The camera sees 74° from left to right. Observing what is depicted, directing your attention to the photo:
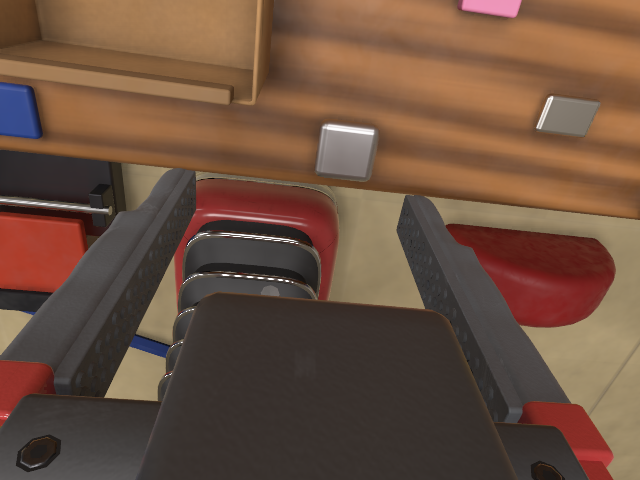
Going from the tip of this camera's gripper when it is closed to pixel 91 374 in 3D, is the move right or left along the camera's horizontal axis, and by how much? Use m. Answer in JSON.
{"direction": "left", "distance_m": 0.036}

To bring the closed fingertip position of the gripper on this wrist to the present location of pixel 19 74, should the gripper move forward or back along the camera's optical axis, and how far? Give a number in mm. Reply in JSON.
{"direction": "forward", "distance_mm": 92}

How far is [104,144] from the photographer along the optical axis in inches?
16.57

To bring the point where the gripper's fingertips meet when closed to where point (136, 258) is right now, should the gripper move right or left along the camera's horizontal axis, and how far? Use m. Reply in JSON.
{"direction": "left", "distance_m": 0.039}

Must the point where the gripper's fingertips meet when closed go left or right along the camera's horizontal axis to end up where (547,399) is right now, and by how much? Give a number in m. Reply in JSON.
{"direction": "right", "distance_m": 0.053}

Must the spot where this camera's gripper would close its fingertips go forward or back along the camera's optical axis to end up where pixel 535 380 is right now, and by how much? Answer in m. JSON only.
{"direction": "back", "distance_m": 0.080}

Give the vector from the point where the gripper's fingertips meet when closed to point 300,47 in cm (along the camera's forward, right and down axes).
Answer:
(21.3, -1.0, -15.8)

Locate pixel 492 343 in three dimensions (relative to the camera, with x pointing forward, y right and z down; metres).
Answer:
(0.097, 0.040, 0.024)

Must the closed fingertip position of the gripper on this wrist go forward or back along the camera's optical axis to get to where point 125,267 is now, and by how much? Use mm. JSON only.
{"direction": "back", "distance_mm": 64}

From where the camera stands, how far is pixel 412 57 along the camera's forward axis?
1.273 ft

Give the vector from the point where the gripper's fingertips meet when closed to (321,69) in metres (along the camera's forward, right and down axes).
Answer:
(0.223, 0.009, -0.143)

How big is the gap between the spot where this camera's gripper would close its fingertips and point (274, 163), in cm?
27.9

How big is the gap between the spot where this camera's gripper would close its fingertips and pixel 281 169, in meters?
0.280

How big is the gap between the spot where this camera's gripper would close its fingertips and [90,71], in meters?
0.186

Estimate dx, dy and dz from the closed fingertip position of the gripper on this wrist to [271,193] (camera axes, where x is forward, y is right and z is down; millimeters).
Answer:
(944, -120, -107)

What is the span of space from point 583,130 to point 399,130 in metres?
0.181

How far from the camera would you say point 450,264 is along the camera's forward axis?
0.125 metres

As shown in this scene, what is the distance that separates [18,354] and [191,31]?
1.182ft

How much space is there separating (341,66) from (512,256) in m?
1.008

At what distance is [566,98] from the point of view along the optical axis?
15.83 inches
